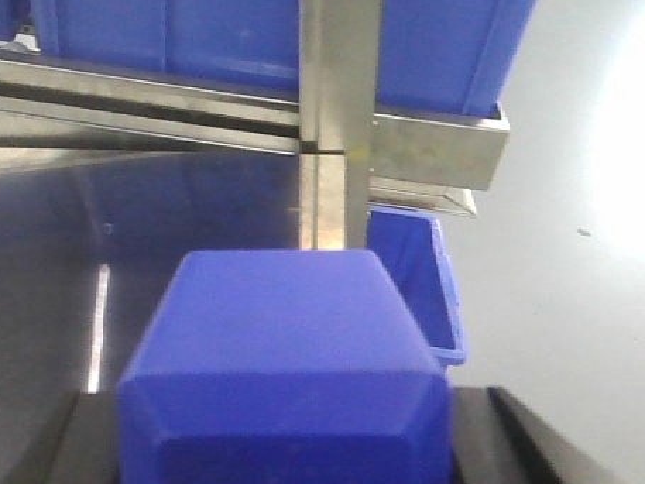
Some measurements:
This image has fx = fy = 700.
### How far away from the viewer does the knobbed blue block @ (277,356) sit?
0.084 m

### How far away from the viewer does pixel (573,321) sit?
1.701 m

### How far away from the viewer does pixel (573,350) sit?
1.620 m

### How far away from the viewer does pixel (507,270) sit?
1.849 m

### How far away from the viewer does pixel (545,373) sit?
1.558 m

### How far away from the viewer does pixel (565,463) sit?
0.086 m

